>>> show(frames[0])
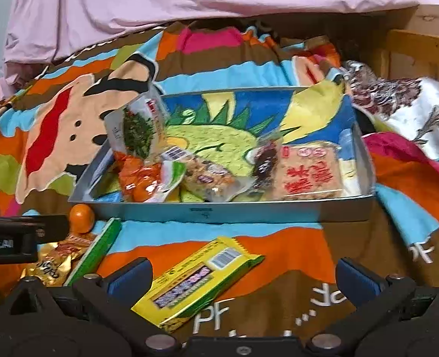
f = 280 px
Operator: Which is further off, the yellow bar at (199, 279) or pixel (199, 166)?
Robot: pixel (199, 166)
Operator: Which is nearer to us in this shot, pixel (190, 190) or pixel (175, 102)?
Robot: pixel (190, 190)
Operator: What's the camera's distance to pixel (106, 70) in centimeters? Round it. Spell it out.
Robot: fifty-three centimetres
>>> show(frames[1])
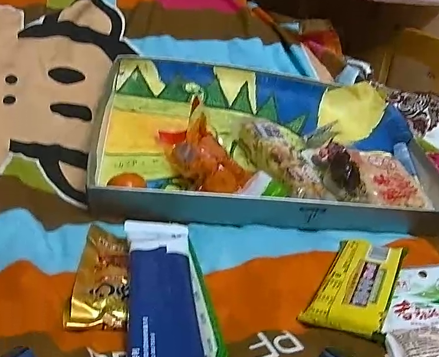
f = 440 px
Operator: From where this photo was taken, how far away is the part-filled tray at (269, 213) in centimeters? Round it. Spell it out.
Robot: thirty-five centimetres
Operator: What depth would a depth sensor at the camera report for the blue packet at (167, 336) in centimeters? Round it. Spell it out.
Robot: twenty-one centimetres
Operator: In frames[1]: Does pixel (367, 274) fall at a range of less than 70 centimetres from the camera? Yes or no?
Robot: yes
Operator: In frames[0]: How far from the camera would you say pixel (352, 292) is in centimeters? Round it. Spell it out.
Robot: ten centimetres
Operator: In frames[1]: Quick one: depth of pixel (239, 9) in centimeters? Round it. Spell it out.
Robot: sixty-four centimetres
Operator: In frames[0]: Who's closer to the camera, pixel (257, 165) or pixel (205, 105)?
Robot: pixel (257, 165)
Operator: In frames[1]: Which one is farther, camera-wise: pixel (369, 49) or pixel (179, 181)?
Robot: pixel (369, 49)
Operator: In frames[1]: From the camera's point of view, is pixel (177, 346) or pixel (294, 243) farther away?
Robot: pixel (294, 243)
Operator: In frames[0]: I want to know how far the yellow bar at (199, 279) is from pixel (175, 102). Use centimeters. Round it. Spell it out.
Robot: thirty-five centimetres
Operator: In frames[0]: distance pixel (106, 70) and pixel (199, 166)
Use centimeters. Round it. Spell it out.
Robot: thirty-seven centimetres
